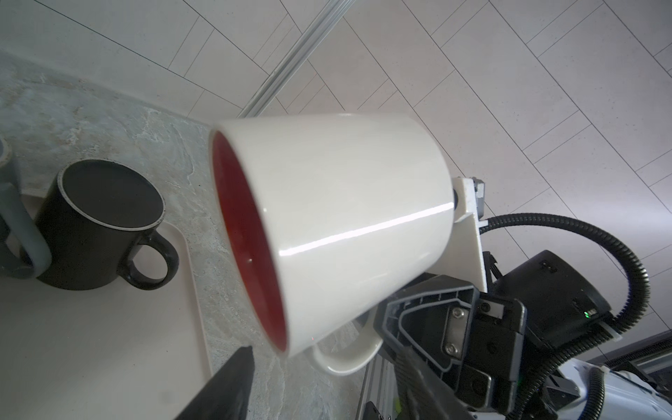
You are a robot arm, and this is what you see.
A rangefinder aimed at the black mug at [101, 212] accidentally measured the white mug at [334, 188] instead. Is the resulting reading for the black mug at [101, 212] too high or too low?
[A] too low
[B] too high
A

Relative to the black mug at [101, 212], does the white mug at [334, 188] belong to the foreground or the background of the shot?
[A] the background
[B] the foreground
B

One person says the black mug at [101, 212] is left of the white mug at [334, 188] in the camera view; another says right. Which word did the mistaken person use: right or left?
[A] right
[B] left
A

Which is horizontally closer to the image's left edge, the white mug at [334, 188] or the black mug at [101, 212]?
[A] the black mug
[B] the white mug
A

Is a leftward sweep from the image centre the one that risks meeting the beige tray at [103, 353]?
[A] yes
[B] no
A

